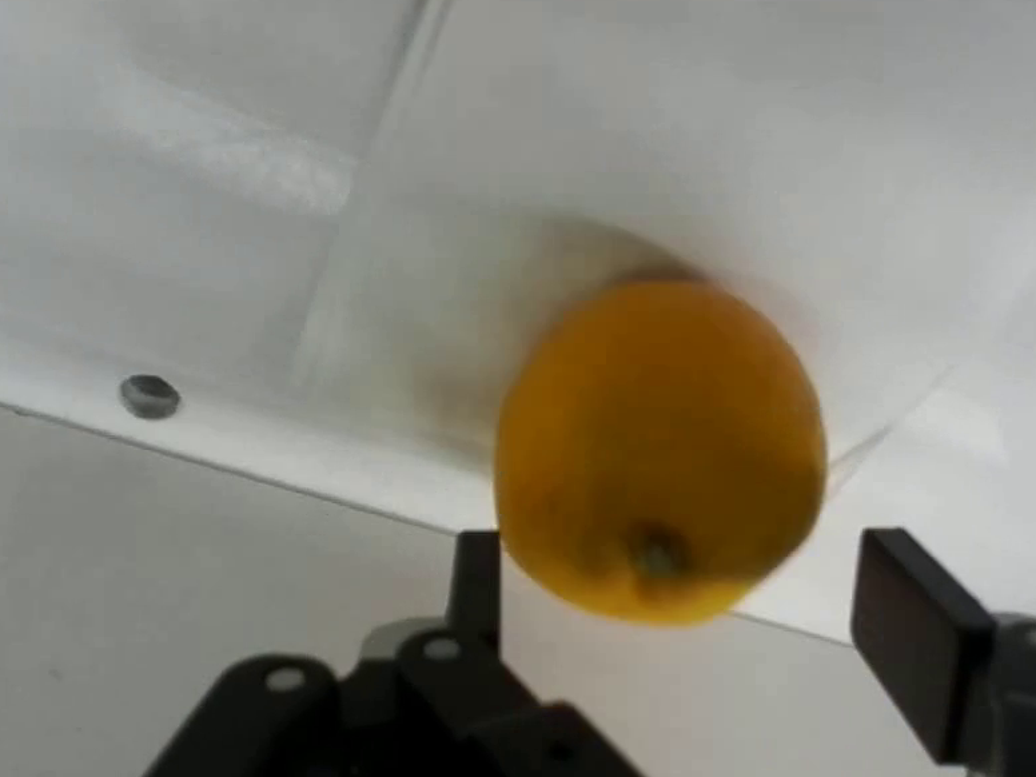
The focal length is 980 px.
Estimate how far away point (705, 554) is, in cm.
17.1
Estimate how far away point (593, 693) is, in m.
0.232
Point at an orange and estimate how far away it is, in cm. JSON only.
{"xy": [662, 431], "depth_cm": 16.8}
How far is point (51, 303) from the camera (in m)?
0.195
